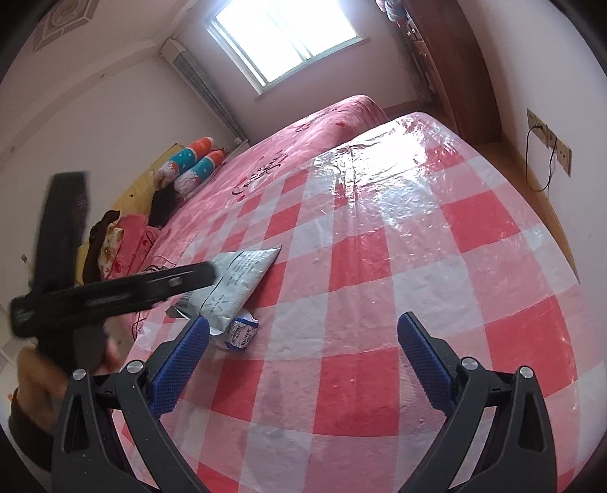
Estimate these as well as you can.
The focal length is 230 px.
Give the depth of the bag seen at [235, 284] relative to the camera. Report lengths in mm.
Its depth is about 225 millimetres.
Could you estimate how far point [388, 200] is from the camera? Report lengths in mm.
230 millimetres from the camera.
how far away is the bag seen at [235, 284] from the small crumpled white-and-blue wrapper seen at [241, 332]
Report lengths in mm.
Somewhere around 49 millimetres.
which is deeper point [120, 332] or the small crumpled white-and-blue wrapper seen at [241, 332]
Probably point [120, 332].
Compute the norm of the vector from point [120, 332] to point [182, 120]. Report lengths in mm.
About 2533 millimetres, straight-line.
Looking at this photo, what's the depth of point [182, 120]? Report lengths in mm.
Close to 2339 millimetres.
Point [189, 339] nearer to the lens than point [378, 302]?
yes
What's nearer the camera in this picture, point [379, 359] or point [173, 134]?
Point [379, 359], by the look of it.
